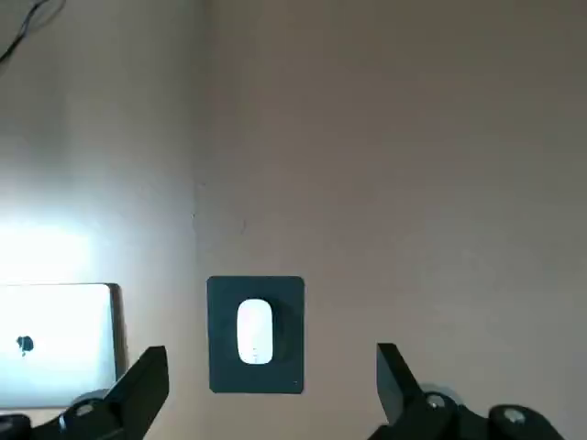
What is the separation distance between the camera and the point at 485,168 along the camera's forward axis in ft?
1.865

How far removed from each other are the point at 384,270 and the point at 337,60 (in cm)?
34.7

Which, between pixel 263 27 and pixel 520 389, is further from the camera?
pixel 520 389

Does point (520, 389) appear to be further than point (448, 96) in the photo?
Yes

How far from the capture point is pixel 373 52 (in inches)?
21.93

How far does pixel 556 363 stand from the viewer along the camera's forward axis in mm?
594

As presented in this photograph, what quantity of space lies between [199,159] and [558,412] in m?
0.739

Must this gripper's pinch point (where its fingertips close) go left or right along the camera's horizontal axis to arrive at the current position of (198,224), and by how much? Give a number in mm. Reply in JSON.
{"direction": "left", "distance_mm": 151}

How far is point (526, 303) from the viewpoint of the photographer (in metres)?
0.587

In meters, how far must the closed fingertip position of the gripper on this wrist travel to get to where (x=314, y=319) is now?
0.461

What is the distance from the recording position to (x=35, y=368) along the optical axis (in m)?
0.619

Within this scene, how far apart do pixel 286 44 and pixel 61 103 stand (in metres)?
0.380

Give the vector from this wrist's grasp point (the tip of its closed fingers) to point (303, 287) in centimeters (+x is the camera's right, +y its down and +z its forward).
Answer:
(2.3, 5.6, 44.1)

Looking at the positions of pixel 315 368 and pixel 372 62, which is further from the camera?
pixel 315 368

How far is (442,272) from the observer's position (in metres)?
0.586

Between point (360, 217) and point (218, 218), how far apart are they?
0.234m

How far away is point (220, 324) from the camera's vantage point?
60.7cm

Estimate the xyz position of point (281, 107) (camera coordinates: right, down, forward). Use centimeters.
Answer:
(-2.2, -18.3, 56.9)

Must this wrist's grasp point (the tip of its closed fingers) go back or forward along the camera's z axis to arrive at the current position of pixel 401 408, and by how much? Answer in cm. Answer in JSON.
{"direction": "back", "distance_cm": 5.0}

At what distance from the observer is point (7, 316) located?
0.612 m

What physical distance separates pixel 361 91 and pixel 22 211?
60.1 cm

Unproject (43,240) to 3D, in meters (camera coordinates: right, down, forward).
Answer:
(-0.429, 0.033, 0.601)

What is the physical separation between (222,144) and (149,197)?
151 millimetres

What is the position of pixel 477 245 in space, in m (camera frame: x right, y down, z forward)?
(0.300, 0.039, 0.580)

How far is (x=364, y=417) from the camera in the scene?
61.4cm
